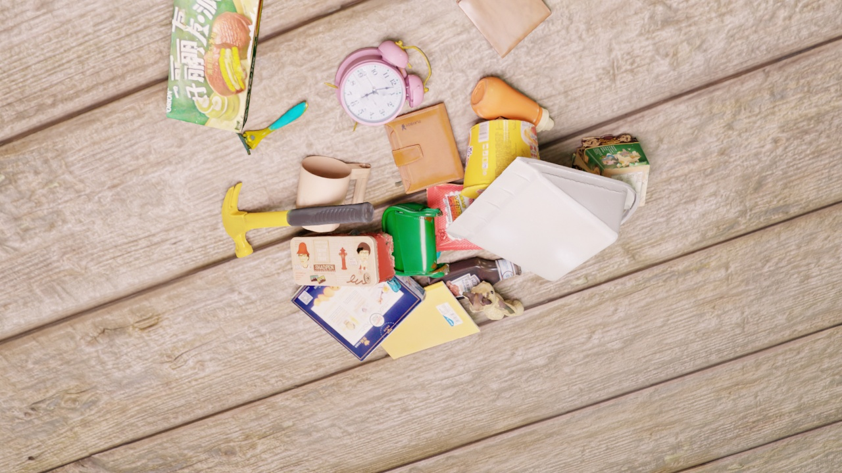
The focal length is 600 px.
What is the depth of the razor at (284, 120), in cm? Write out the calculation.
Edge pixels: (240, 139), (308, 105)
Real size across the line of sight ≈ 12.2 cm
Size in the image = √((308 - 240)² + (139 - 105)²) = 76 px
Distance = focal length · real size / size in the image = 600 · 12.2 / 76 = 96.3 cm
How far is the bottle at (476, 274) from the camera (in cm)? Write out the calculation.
Edge pixels: (421, 284), (521, 271)
Real size across the line of sight ≈ 19.1 cm
Size in the image = √((521 - 421)² + (284 - 271)²) = 101 px
Distance = focal length · real size / size in the image = 600 · 19.1 / 101 = 113.5 cm
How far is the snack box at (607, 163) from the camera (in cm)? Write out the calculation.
Edge pixels: (573, 155), (645, 199)
Real size across the line of sight ≈ 14.6 cm
Size in the image = √((645 - 573)² + (199 - 155)²) = 84 px
Distance = focal length · real size / size in the image = 600 · 14.6 / 84 = 104.3 cm
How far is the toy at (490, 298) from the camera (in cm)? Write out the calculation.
Edge pixels: (472, 287), (520, 315)
Real size across the line of sight ≈ 10.5 cm
Size in the image = √((520 - 472)² + (315 - 287)²) = 56 px
Distance = focal length · real size / size in the image = 600 · 10.5 / 56 = 112.5 cm
